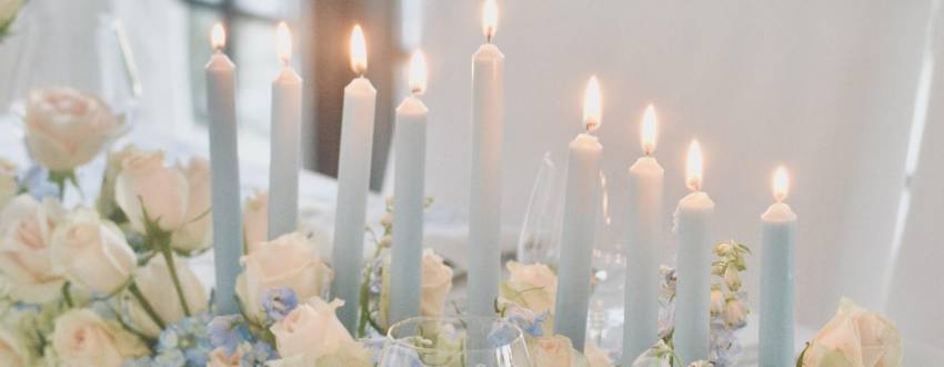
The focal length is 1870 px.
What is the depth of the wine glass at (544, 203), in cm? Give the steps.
Edges: (551, 153), (533, 263)
Real size ≈ 9.8 cm
Size in pixels = √((551 - 533)² + (263 - 153)²) = 111 px
Depth = focal length · real size / size in pixels = 1870 · 9.8 / 111 = 165.1 cm
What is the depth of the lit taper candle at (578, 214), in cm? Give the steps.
Edges: (592, 76), (568, 339)
Real size ≈ 17.8 cm
Size in pixels = √((592 - 568)² + (339 - 76)²) = 264 px
Depth = focal length · real size / size in pixels = 1870 · 17.8 / 264 = 126.1 cm
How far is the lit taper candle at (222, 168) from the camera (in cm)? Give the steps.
Edges: (218, 23), (229, 315)
Real size ≈ 21.1 cm
Size in pixels = √((229 - 218)² + (315 - 23)²) = 292 px
Depth = focal length · real size / size in pixels = 1870 · 21.1 / 292 = 135.1 cm
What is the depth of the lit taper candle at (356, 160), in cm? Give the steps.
Edges: (364, 34), (342, 323)
Real size ≈ 20.5 cm
Size in pixels = √((364 - 342)² + (323 - 34)²) = 290 px
Depth = focal length · real size / size in pixels = 1870 · 20.5 / 290 = 132.2 cm
